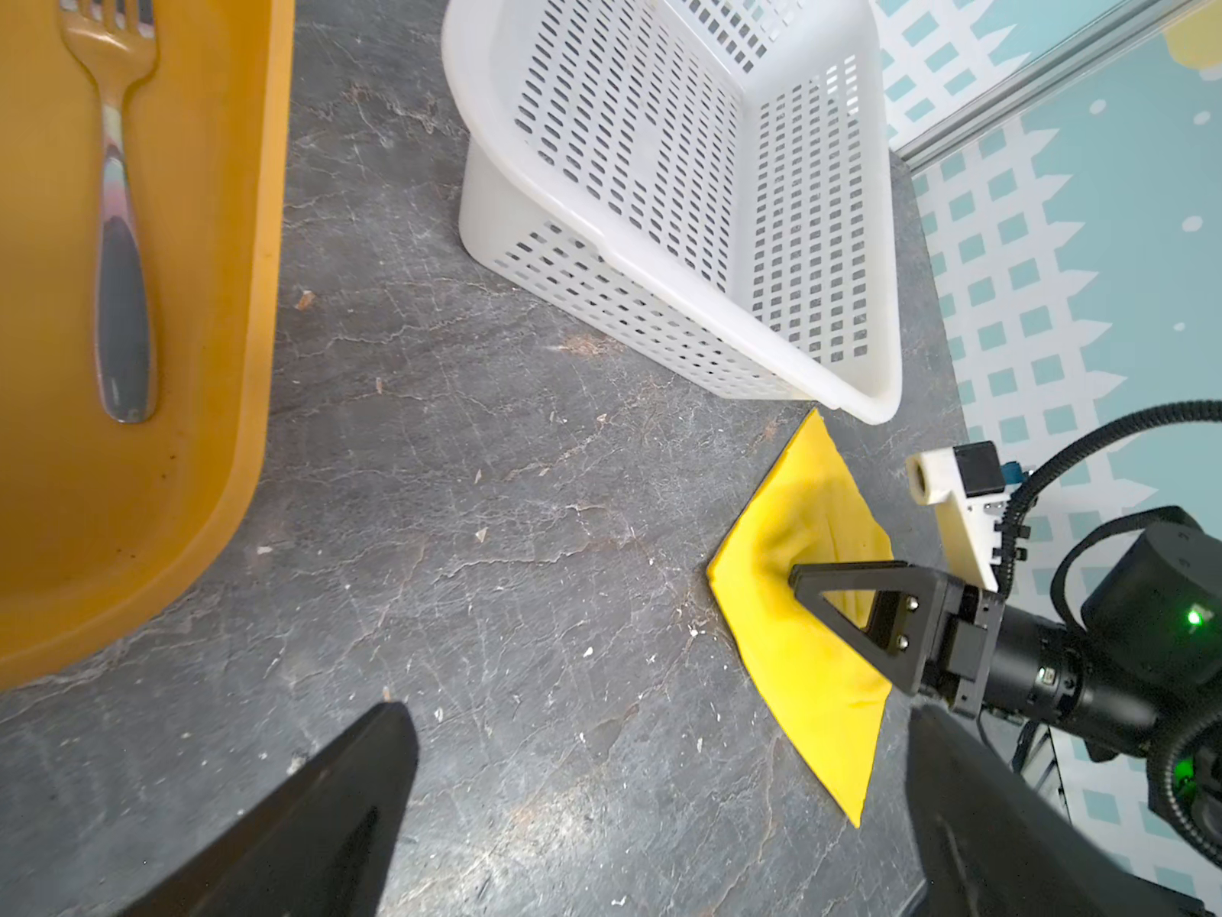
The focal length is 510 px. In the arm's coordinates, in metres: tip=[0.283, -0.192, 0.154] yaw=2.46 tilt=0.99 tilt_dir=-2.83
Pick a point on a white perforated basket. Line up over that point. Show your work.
White perforated basket: at (667, 262)
Spot straight below the gripper: (411, 677)
Gap right in the picture ≈ 0.038 m
Gap up in the picture ≈ 0.134 m
Picture right, in the arm's axes = (cos(yaw), sin(yaw)) = (cos(2.46), sin(2.46)) = (-0.777, 0.630)
Picture up, in the arm's axes = (-sin(yaw), cos(yaw)) = (-0.630, -0.777)
Move = gap right × picture right + gap up × picture up = 0.038 × (-0.777, 0.630) + 0.134 × (-0.630, -0.777) = (-0.114, -0.080) m
New position = tip + move = (0.283, -0.192) + (-0.114, -0.080) = (0.169, -0.272) m
Distance to move = √((-0.114)² + (-0.080)²) = 0.139 m
Lined up before moving (within 0.02 m)? 0.139 ≥ 0.02, so no
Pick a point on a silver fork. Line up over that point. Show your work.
Silver fork: at (121, 238)
Spot straight below the gripper: (411, 677)
Gap right in the picture ≈ -0.111 m
Gap up in the picture ≈ 0.133 m
Picture right, in the arm's axes = (cos(yaw), sin(yaw)) = (cos(2.46), sin(2.46)) = (-0.777, 0.630)
Picture up, in the arm's axes = (-sin(yaw), cos(yaw)) = (-0.630, -0.777)
Move = gap right × picture right + gap up × picture up = -0.111 × (-0.777, 0.630) + 0.133 × (-0.630, -0.777) = (0.002, -0.173) m
New position = tip + move = (0.283, -0.192) + (0.002, -0.173) = (0.285, -0.365) m
Distance to move = √(0.002² + (-0.173)²) = 0.173 m
Lined up before moving (within 0.02 m)? 0.173 ≥ 0.02, so no
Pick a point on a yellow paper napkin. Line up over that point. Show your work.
Yellow paper napkin: at (809, 682)
Spot straight below the gripper: (411, 677)
Gap right in the picture ≈ 0.260 m
Gap up in the picture ≈ -0.019 m
Picture right, in the arm's axes = (cos(yaw), sin(yaw)) = (cos(2.46), sin(2.46)) = (-0.777, 0.630)
Picture up, in the arm's axes = (-sin(yaw), cos(yaw)) = (-0.630, -0.777)
Move = gap right × picture right + gap up × picture up = 0.260 × (-0.777, 0.630) + (-0.019) × (-0.630, -0.777) = (-0.190, 0.179) m
New position = tip + move = (0.283, -0.192) + (-0.190, 0.179) = (0.093, -0.013) m
Distance to move = √((-0.190)² + 0.179²) = 0.261 m
Lined up before moving (within 0.02 m)? 0.261 ≥ 0.02, so no
